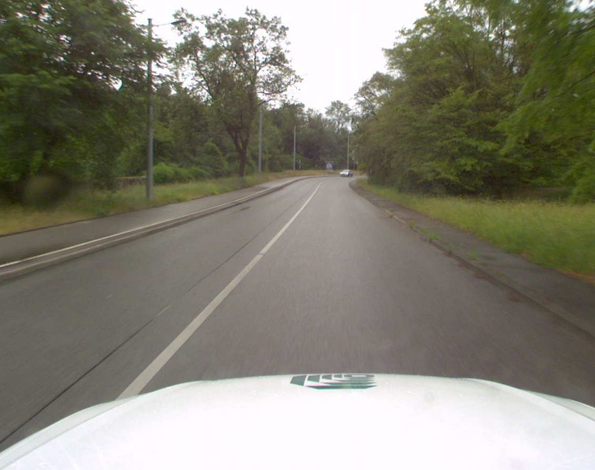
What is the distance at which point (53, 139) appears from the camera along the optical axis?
1852cm

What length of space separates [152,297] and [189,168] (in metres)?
44.2

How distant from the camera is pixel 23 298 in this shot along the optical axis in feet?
23.3

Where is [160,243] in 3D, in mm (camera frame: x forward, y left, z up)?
(12767, 3288, -157)

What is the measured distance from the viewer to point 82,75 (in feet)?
60.2

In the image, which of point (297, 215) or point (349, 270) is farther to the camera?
point (297, 215)

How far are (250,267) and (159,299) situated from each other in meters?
2.57

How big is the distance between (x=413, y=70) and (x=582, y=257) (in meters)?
19.2

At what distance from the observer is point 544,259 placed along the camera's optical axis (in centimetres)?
901

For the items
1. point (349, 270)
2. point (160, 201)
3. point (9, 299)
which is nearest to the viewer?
point (9, 299)

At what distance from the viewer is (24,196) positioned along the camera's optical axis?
21.1m

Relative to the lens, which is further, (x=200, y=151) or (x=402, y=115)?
(x=200, y=151)

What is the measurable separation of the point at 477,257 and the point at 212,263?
4.87m

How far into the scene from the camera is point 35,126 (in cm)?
1724

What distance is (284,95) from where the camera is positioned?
162 ft

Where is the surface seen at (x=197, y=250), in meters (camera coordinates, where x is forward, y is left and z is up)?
(11.25, 2.11, -0.30)

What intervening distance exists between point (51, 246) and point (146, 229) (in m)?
3.46

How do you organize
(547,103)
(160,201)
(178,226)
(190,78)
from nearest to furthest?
(547,103) < (178,226) < (160,201) < (190,78)

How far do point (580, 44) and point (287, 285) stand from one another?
23.3 feet

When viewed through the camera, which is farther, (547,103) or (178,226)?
(178,226)

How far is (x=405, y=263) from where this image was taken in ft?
31.5

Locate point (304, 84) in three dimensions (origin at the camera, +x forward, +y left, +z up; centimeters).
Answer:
(4548, -67, 1359)

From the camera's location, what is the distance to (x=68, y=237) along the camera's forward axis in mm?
12868
